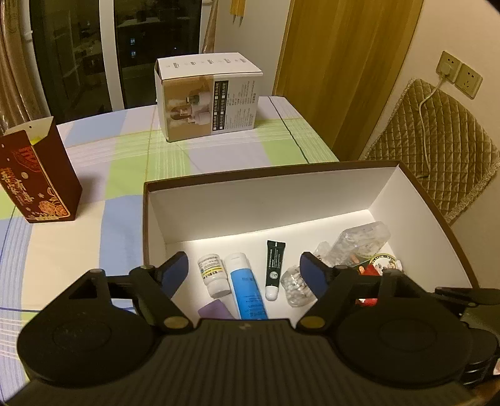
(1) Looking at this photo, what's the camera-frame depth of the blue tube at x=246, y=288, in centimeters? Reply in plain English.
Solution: Seen from the camera, the blue tube at x=246, y=288 lies at a depth of 24.3 centimeters.
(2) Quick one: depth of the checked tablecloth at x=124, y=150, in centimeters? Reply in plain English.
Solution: The checked tablecloth at x=124, y=150 lies at roughly 40.0 centimeters from the camera.
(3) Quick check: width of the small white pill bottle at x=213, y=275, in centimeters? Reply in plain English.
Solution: For the small white pill bottle at x=213, y=275, the width is 2.8 centimeters.
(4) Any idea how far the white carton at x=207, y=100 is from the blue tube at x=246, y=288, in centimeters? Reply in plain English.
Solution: A straight line from the white carton at x=207, y=100 to the blue tube at x=246, y=288 would be 31.6 centimeters long.
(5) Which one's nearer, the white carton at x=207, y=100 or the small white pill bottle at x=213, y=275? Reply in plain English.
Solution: Out of the white carton at x=207, y=100 and the small white pill bottle at x=213, y=275, closest to the camera is the small white pill bottle.
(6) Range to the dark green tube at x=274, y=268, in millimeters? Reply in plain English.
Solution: The dark green tube at x=274, y=268 sits 280 millimeters from the camera.
